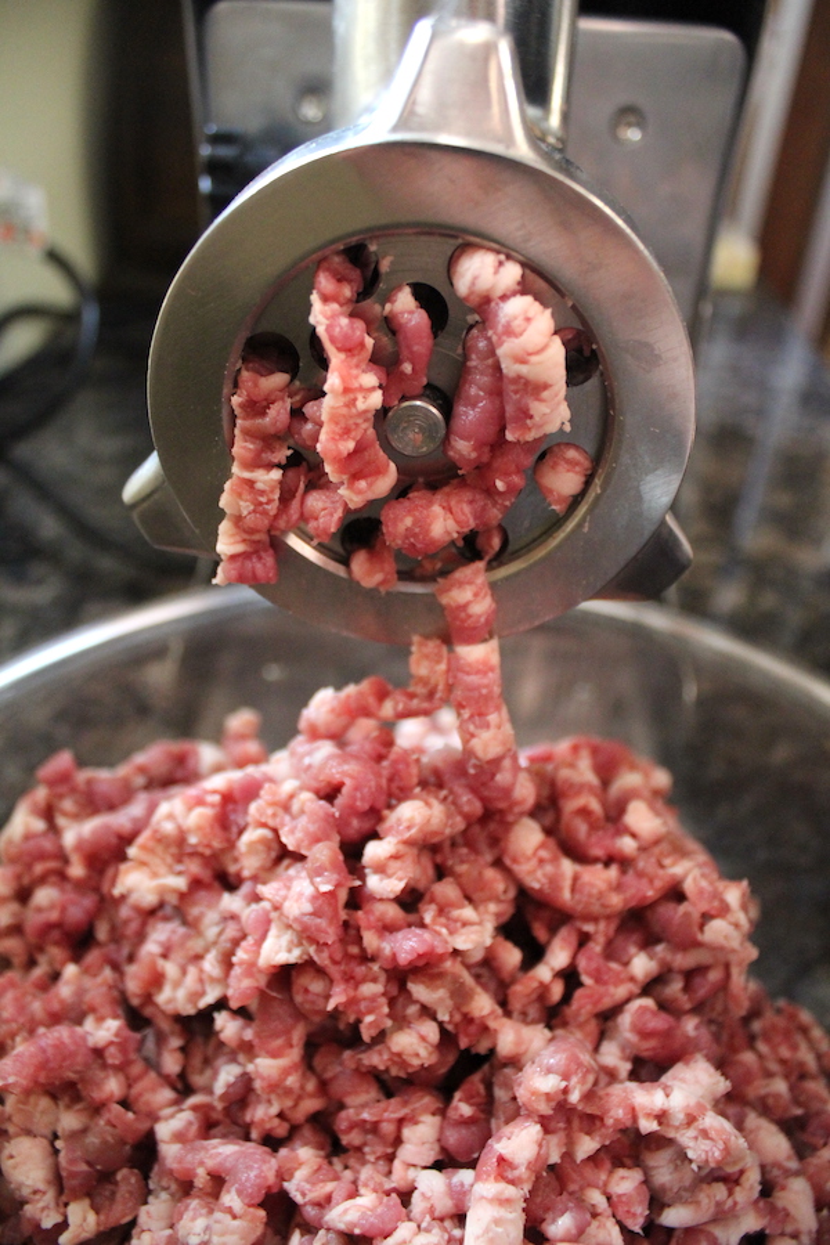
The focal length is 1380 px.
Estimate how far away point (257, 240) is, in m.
0.208
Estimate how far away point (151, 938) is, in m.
0.303
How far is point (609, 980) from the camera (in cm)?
28.7
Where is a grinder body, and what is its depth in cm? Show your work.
Pixel: (415, 227)
Edges: (316, 144), (598, 592)
Apparent size = √((598 - 316)² + (592 - 144)²) = 529 px
Actual size ≈ 8.2 cm
Distance = focal length · actual size / apparent size = 1380 · 8.2 / 529 = 21.4 cm
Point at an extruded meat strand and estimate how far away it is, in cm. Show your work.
Pixel: (349, 388)
Edges: (332, 257), (363, 504)
Apparent size = √((363 - 332)² + (504 - 257)²) = 249 px
Actual size ≈ 3.9 cm
Distance = focal length · actual size / apparent size = 1380 · 3.9 / 249 = 21.6 cm
